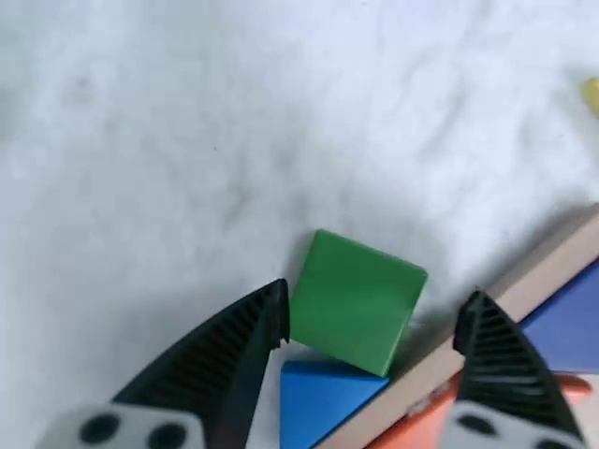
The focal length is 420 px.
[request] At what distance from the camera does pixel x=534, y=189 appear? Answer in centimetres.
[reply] 13.1
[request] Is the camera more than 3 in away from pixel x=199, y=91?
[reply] yes
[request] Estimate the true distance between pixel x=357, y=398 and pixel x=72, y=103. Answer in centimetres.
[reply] 14.3
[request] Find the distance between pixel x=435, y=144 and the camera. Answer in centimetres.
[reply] 13.5
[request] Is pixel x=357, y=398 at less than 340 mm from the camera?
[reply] yes
